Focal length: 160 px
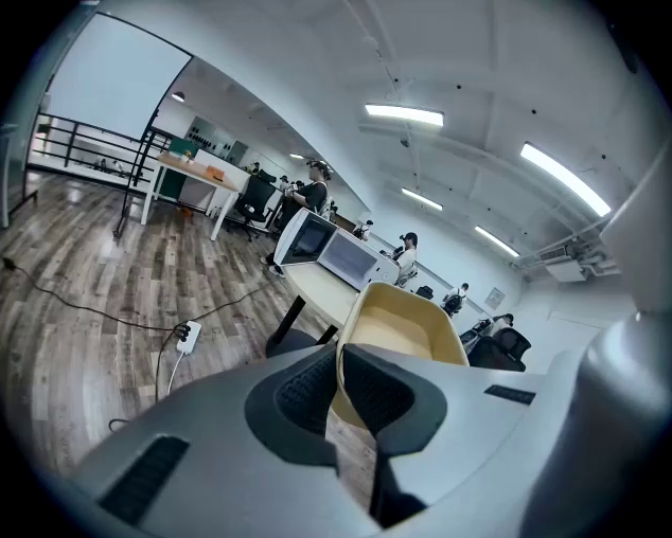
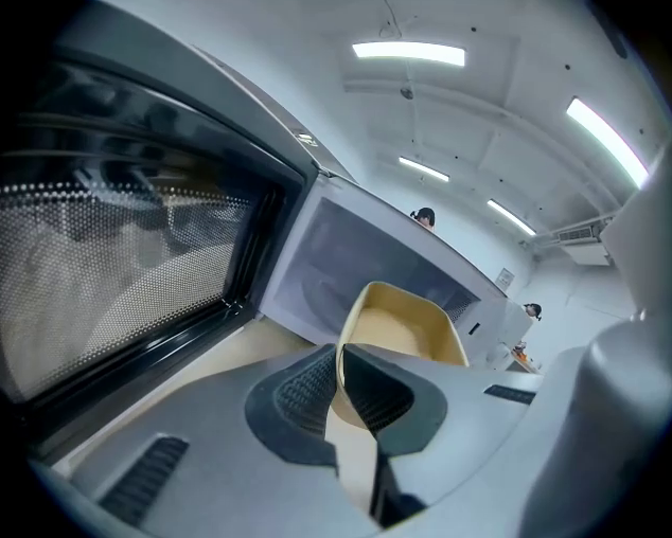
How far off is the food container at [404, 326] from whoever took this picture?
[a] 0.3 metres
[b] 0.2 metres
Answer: b
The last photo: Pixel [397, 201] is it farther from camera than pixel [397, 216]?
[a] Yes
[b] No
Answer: a
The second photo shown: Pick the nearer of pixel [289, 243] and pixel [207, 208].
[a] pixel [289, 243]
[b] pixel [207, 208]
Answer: b
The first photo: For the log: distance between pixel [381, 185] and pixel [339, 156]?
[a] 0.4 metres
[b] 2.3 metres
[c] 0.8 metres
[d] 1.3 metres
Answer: b
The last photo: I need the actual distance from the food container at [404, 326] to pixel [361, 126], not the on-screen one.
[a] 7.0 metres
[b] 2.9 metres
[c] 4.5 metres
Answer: c
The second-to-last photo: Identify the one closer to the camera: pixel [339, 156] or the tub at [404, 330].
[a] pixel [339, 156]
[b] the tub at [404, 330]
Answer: b
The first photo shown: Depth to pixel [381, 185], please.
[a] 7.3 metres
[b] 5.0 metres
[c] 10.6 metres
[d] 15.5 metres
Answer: b
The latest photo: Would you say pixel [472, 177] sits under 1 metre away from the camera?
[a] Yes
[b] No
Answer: b
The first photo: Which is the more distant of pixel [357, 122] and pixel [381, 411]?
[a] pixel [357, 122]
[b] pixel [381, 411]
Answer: a
